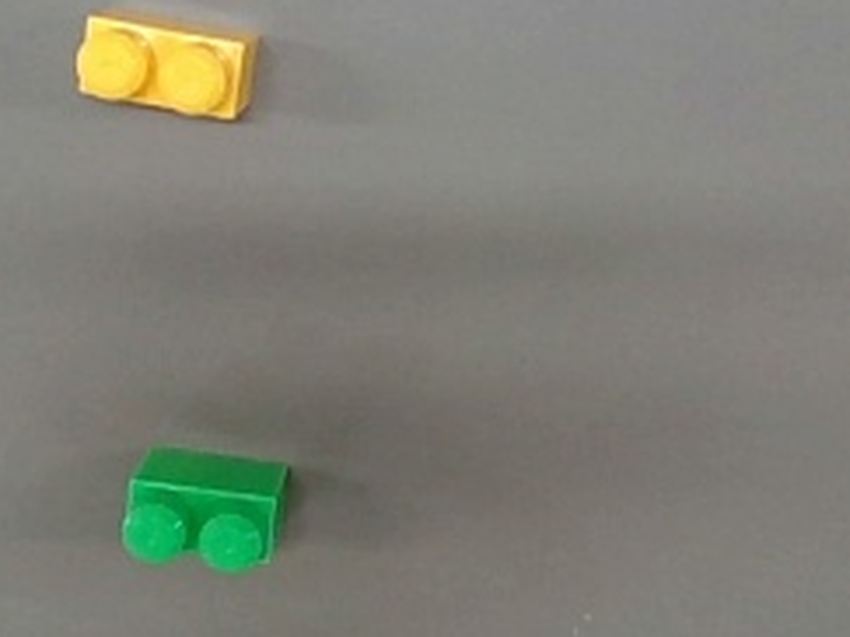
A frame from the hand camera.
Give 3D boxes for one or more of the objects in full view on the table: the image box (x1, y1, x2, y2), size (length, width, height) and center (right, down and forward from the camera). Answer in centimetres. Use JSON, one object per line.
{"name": "green toy brick", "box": [122, 448, 290, 570], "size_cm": [6.2, 3.1, 5.1], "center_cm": [-9.3, 8.0, 60.2]}

